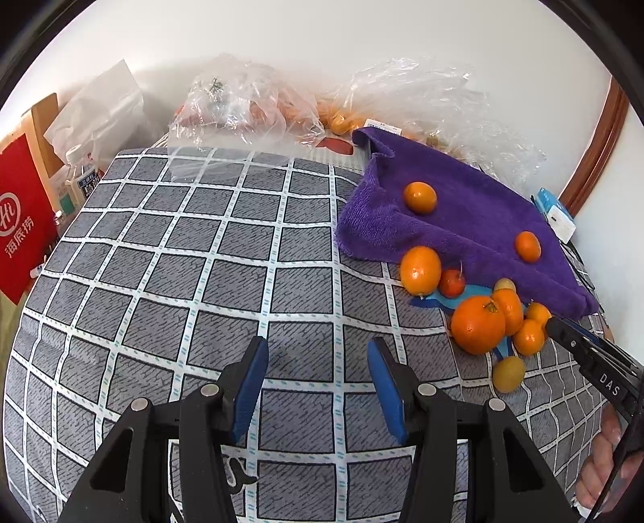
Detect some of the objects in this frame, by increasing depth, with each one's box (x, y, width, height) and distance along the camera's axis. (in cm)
yellow-green fruit: [492, 356, 34, 37]; 12.5 cm
orange fruit: [450, 296, 56, 59]; 13.3 cm
orange fruit: [491, 288, 33, 48]; 14.6 cm
blue plate: [411, 284, 102, 76]; 15.7 cm
orange fruit: [400, 246, 41, 50]; 15.7 cm
orange fruit: [403, 181, 34, 33]; 21.1 cm
clear plastic bag: [168, 54, 156, 127]; 23.2 cm
purple towel: [336, 128, 262, 191]; 25.5 cm
clear plastic bag: [318, 58, 227, 139]; 32.0 cm
orange fruit: [347, 114, 20, 18]; 32.3 cm
orange fruit: [329, 112, 22, 24]; 32.5 cm

